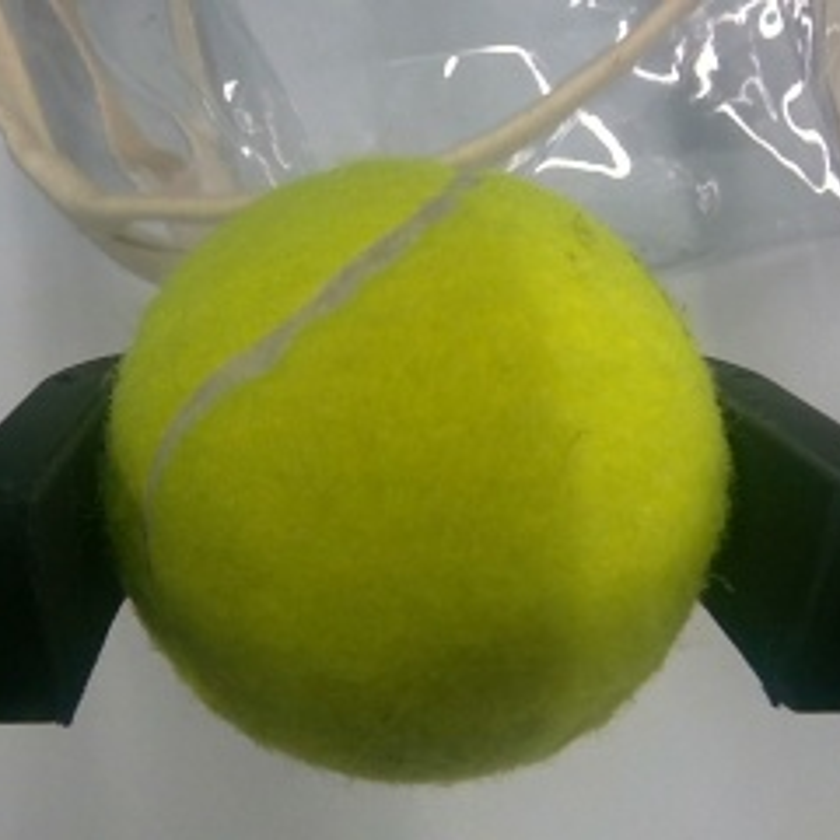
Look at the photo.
Check whether the width of the yellow-green tennis ball @ [418, 467] is under 3 cm. (yes/no) no
How far back from the lens is the yellow-green tennis ball @ [418, 467]? Tell me briefly. The yellow-green tennis ball @ [418, 467] sits about 6.8 cm away.
